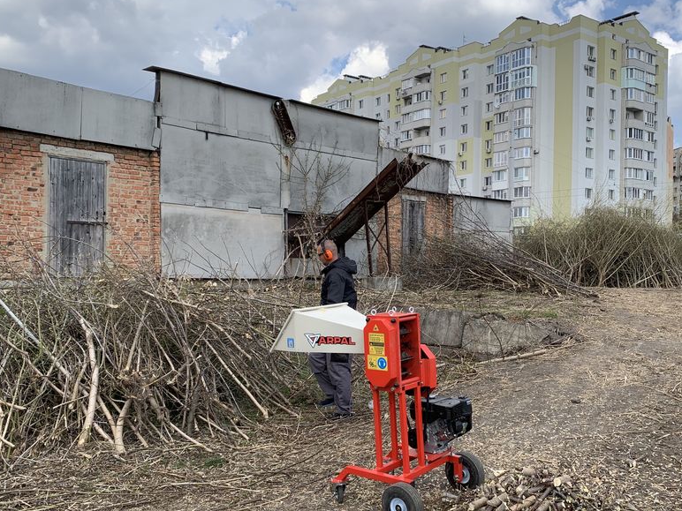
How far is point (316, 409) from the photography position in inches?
235

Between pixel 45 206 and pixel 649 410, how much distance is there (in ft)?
31.2

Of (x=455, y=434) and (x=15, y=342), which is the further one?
(x=15, y=342)

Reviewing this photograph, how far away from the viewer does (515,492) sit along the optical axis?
116 inches

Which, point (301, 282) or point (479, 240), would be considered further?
point (479, 240)

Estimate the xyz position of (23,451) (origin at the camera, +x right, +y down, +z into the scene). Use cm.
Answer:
(-234, 145, 442)

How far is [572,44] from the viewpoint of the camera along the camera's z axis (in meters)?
47.4

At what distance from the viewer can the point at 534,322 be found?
8.03m

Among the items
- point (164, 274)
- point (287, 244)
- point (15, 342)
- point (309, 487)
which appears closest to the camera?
point (309, 487)

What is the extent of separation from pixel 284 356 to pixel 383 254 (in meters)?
8.80

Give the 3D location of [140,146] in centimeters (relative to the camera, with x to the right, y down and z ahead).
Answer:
(-369, -200, 1118)

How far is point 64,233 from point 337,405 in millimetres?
7004

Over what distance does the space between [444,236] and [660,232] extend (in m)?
5.13

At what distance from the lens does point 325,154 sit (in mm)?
14020

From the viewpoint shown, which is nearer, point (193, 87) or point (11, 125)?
point (11, 125)

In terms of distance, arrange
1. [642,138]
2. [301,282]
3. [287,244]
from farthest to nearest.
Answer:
1. [642,138]
2. [287,244]
3. [301,282]

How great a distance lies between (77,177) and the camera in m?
10.6

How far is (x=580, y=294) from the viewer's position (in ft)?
33.9

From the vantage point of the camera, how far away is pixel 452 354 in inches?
339

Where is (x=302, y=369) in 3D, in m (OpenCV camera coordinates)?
(-0.44, 1.31, 6.78)

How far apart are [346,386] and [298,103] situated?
912 centimetres

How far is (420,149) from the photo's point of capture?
5794cm

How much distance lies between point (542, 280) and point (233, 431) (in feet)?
23.8
